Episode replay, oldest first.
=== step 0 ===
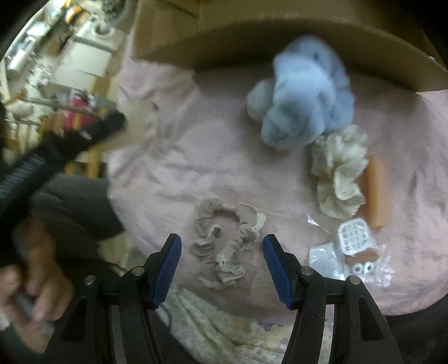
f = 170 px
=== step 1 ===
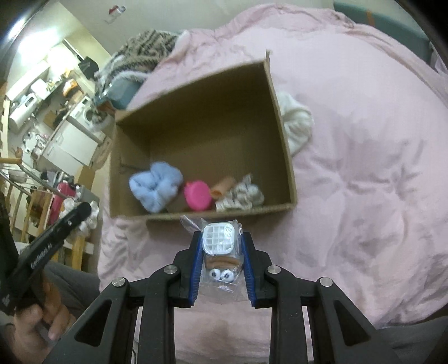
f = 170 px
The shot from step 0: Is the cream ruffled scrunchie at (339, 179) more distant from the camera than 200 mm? no
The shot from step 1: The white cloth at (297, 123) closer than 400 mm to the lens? yes
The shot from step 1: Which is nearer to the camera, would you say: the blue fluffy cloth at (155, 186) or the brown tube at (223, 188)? brown tube
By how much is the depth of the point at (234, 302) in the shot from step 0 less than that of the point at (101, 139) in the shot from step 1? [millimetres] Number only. 2144
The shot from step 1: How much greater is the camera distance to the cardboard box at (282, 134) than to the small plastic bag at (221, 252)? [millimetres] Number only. 59
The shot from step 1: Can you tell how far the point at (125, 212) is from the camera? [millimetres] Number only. 277
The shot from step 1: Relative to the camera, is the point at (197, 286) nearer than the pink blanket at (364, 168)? yes
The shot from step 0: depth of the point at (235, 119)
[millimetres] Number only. 149
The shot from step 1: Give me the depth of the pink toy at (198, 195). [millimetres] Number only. 263
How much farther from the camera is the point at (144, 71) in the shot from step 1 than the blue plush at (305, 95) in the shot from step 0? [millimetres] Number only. 521
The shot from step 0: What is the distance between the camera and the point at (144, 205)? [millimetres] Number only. 196
